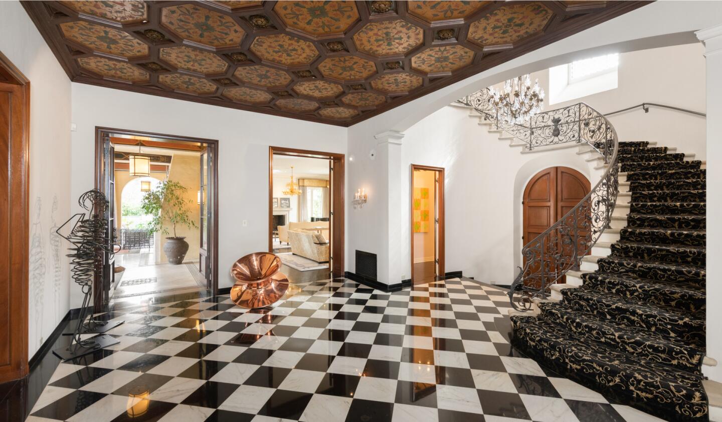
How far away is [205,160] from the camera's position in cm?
541

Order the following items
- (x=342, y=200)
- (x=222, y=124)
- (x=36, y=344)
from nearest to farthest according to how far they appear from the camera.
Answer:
1. (x=36, y=344)
2. (x=222, y=124)
3. (x=342, y=200)

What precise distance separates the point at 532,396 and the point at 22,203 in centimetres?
438

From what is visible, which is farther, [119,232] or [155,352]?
[119,232]

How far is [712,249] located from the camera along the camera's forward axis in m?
2.20

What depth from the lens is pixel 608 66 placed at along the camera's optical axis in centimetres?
701

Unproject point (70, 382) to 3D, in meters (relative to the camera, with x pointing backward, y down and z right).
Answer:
(-2.49, 1.40, -2.37)

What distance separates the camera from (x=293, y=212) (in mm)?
15445

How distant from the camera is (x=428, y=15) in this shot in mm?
2887

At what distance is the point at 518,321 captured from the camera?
3.39m

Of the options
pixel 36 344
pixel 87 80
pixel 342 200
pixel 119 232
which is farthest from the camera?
pixel 119 232

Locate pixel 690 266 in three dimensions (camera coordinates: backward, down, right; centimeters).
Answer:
(-303, 55, 327)

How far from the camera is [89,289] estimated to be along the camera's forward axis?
3.04m

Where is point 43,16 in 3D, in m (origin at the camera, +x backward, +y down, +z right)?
(-2.76, -1.76, -2.87)

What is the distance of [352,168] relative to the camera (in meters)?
6.35

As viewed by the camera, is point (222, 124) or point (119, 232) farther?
point (119, 232)

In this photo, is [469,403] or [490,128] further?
[490,128]

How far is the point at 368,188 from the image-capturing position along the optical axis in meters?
5.90

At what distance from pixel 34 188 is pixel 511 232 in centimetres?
766

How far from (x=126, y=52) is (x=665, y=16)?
525 centimetres

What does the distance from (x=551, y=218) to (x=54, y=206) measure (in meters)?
8.27

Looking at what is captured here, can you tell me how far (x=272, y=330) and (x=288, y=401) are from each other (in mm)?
1441

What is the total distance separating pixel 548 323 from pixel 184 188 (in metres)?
8.72
